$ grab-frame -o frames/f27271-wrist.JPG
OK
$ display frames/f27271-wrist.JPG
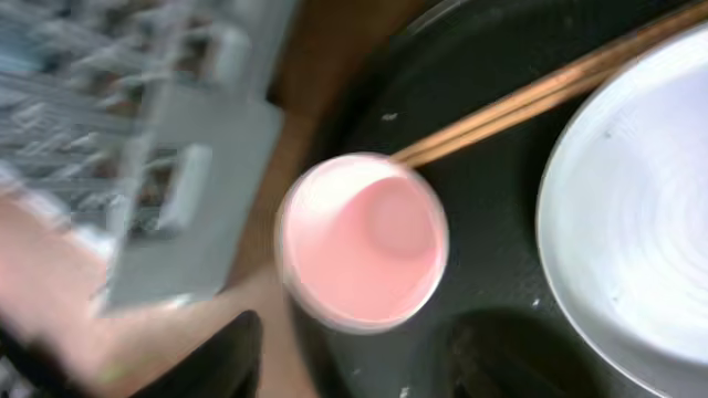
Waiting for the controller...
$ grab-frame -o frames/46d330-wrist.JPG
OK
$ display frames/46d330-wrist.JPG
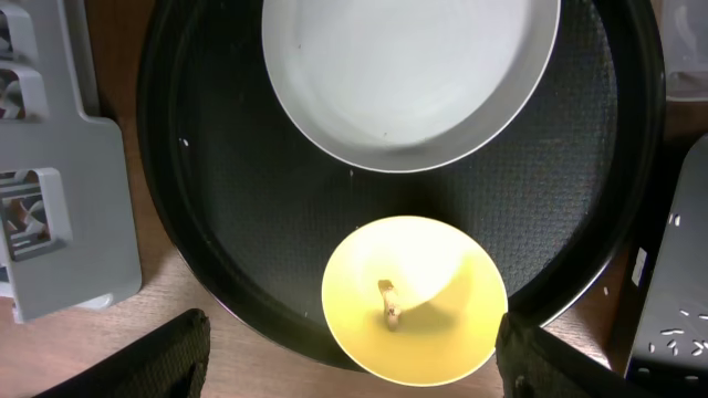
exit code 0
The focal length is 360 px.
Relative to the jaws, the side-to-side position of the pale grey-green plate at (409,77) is 4.0cm right.
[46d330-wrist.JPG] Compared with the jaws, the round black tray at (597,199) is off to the right.
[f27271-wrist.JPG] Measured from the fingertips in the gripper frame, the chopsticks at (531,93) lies 10.4cm right, 4.0cm up and 14.2cm forward.
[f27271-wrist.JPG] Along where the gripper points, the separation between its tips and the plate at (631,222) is 9.8cm.
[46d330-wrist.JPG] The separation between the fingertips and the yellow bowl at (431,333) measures 19.7cm.
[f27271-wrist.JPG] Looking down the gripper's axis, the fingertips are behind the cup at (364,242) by 10.5cm.
